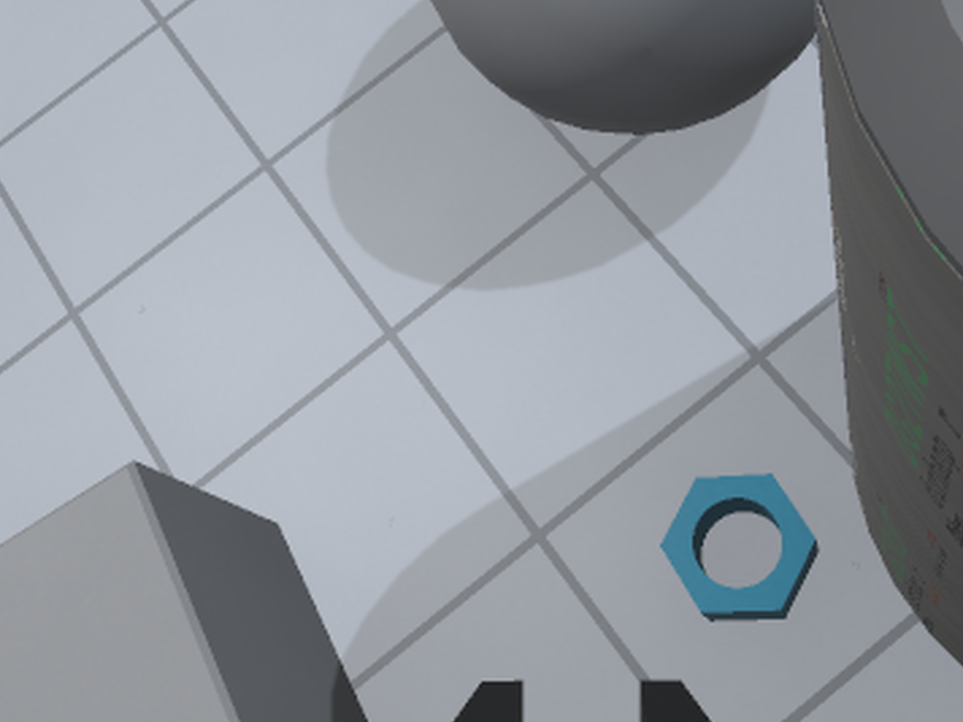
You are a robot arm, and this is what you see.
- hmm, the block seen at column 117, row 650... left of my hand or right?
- The answer is left.
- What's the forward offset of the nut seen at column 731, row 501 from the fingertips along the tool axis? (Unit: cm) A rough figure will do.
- Close to 2 cm.
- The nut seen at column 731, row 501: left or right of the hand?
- Going by the photo, right.
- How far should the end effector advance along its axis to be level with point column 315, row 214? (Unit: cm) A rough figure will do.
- 6 cm ahead.
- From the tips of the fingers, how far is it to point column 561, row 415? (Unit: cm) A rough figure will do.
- Estimated at 4 cm.
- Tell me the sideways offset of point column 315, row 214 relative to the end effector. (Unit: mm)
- Probably 40 mm left.
